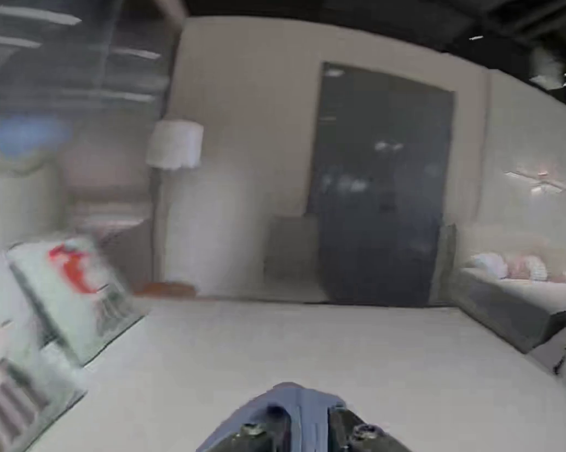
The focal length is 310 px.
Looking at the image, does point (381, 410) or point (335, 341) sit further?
point (335, 341)

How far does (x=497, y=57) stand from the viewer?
9.260 ft

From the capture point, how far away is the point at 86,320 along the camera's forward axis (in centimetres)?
79.2

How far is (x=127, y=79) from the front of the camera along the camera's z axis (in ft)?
6.357

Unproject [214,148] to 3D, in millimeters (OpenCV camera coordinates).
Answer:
(-629, -719, 2788)

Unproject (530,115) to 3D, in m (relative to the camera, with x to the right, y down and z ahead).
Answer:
(2.907, -1.519, 2.876)

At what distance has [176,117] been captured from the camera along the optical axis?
108.41 inches

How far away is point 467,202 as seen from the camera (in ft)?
9.745

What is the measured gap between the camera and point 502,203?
295.5 centimetres

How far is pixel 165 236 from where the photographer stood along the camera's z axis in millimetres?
2787

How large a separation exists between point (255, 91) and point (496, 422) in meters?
2.946

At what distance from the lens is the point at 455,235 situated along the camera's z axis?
111.14 inches

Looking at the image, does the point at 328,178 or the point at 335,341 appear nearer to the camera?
the point at 335,341

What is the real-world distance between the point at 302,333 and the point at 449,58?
3.352 meters

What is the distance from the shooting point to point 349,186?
2.898 m

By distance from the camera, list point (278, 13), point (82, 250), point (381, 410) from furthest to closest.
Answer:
point (278, 13), point (82, 250), point (381, 410)

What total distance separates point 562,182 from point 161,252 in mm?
4850

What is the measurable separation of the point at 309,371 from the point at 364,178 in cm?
239.0

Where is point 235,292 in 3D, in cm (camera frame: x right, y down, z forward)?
(-46.0, 61.5, 288.1)

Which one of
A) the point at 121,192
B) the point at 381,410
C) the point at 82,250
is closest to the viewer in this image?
the point at 381,410

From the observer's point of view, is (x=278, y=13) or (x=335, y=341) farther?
(x=278, y=13)

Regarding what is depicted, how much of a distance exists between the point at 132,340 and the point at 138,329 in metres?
0.085

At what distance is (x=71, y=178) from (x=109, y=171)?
0.441 meters
